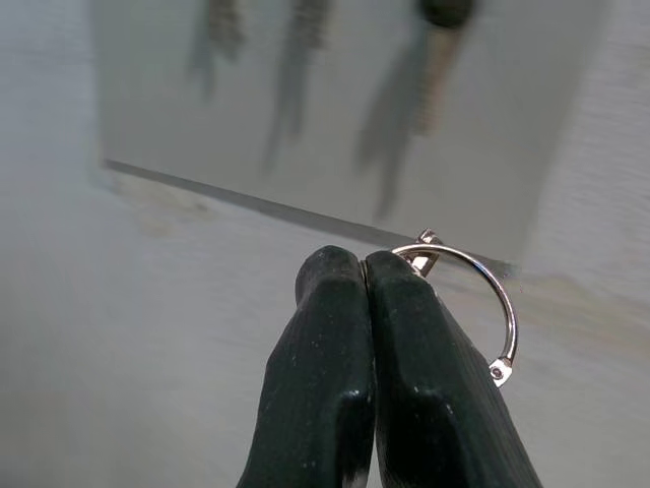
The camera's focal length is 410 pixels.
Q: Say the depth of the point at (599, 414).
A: 22.3cm
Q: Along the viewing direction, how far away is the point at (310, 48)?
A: 21.3cm
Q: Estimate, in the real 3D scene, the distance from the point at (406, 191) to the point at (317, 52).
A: 8.6cm
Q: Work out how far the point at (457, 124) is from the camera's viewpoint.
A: 19.6cm
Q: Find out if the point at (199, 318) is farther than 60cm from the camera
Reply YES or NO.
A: NO
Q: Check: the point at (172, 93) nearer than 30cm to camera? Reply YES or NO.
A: YES
